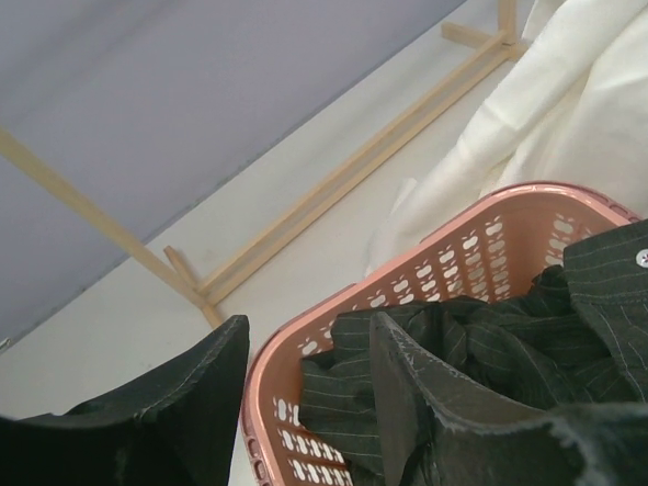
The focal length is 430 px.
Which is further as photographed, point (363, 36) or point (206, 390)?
point (363, 36)

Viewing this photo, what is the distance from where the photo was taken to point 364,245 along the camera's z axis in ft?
1.81

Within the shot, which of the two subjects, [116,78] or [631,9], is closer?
[631,9]

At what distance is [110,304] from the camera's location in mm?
660

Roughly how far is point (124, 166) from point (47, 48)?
18.0cm

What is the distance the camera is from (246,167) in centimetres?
75.5

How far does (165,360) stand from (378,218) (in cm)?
33.9

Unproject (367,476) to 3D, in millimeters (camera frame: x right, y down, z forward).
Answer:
(29, 156, 281)

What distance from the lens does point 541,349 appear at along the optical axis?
31.1cm

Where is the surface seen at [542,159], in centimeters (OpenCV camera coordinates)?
(20.2, -7.7, 39.0)

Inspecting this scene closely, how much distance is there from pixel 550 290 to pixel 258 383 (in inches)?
9.70

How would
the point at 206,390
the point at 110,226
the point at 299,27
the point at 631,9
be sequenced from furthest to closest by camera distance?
the point at 299,27 > the point at 110,226 > the point at 631,9 > the point at 206,390

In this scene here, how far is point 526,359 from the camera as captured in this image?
296 millimetres

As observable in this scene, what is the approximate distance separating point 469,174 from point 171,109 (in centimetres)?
46.4

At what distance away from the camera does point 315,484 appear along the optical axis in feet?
0.96

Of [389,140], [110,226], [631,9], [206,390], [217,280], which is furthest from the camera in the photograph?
[389,140]

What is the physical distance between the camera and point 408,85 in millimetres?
708

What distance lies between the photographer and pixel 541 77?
1.124ft

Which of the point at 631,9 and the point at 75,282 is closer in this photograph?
the point at 631,9

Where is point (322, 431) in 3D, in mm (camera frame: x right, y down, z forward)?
(-1, 137, 307)

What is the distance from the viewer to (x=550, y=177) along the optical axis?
15.37 inches

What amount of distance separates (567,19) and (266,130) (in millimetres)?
527

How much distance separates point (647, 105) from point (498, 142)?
114mm
